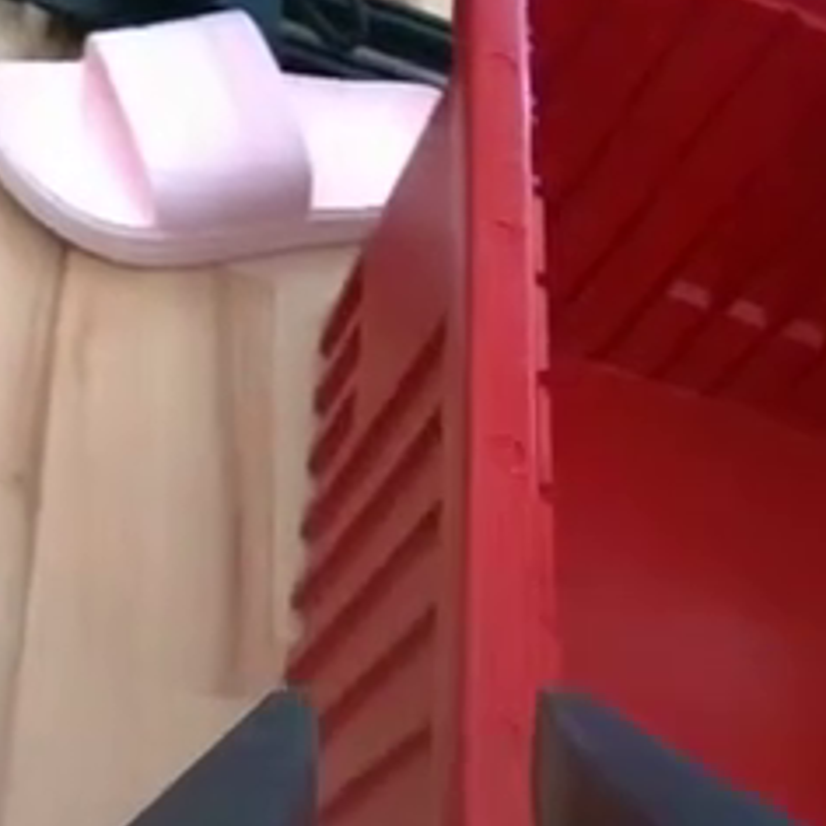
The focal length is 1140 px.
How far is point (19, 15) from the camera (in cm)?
53.0
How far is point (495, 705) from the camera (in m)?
0.211
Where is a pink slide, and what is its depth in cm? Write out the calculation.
Position in the image: (187, 155)
Opposite edges: (192, 20), (227, 259)
Size in pixels = √((227 − 192)² + (259 − 20)²) = 242 px
Real size ≈ 10.2 cm
Distance from the camera = focal length × real size ÷ size in pixels = 1140 × 10.2 ÷ 242 = 48.0 cm
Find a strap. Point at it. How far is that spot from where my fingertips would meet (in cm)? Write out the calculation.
Where the fingertips would meet: at (444, 725), depth ≈ 10.9 cm
Strap: at (180, 75), depth ≈ 47.2 cm
Forward = object depth − fingertip depth = 47.2 − 10.9 = 36.3 cm
Right of the fingertips ≈ -7.5 cm
Down from the fingertips ≈ -20.8 cm
Distance = √(forward² + right² + down²) = √(36.3² + (-7.5)² + (-20.8)²) = 42.5 cm
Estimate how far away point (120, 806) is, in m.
0.381
